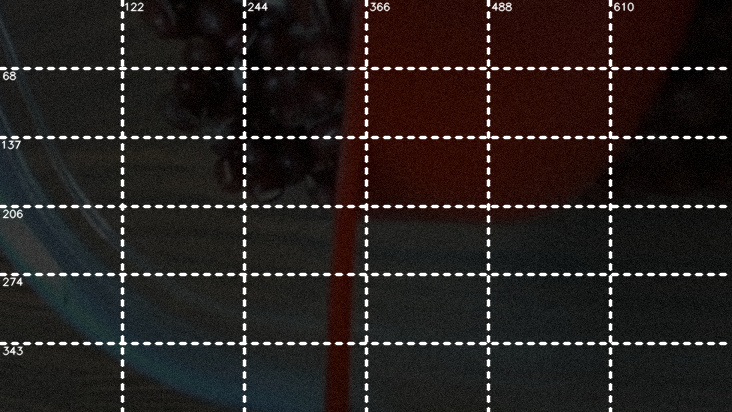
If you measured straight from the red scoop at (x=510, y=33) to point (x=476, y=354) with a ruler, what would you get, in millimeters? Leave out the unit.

100

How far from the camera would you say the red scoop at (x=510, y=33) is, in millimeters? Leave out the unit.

78

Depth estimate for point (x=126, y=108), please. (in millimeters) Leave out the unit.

174

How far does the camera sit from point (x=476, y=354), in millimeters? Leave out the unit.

162

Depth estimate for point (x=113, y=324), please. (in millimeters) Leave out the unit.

205

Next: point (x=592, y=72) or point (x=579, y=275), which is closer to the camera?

point (x=592, y=72)

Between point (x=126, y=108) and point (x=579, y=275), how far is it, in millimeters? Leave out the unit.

114

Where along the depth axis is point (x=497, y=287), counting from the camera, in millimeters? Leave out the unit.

153

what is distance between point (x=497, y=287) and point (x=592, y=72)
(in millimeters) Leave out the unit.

80

